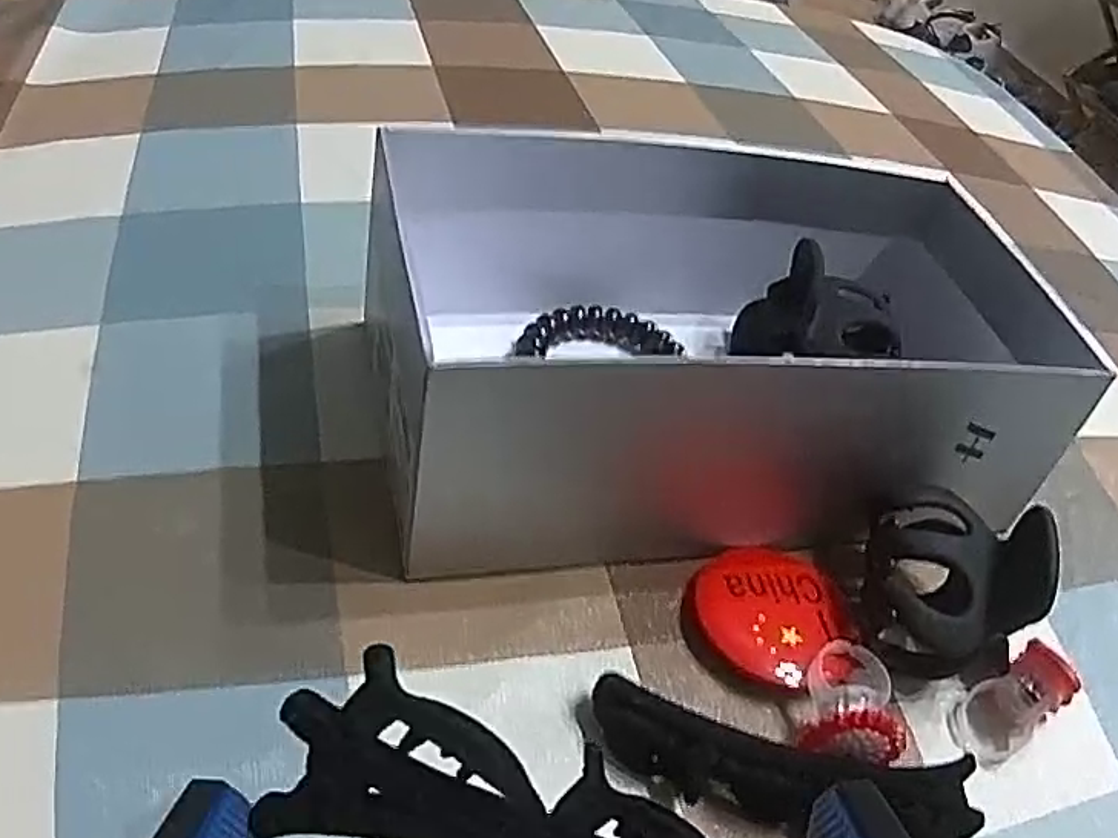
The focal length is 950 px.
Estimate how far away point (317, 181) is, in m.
0.315
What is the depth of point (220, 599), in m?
0.203
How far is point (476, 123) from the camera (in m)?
0.360
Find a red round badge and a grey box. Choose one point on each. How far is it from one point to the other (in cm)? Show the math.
Red round badge: pixel (764, 608), depth ≈ 21.7 cm
Grey box: pixel (525, 462), depth ≈ 19.1 cm
Difference across the image ≈ 6.4 cm
Depth difference = 21.7 − 19.1 = 2.6 cm
Straight-line distance = √(difference across the image² + depth difference²) = √(6.4² + 2.6²) = 6.9 cm
